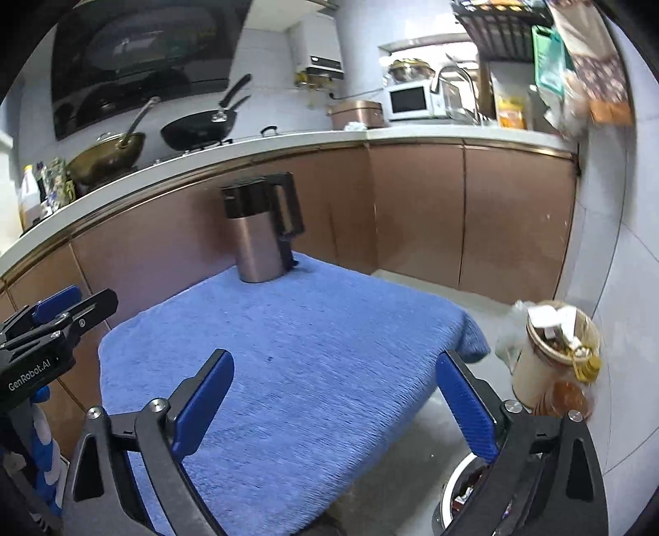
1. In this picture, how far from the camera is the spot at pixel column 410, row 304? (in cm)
43.3 cm
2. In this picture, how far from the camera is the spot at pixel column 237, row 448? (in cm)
22.7 cm
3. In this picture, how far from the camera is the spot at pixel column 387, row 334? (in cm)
37.4 cm
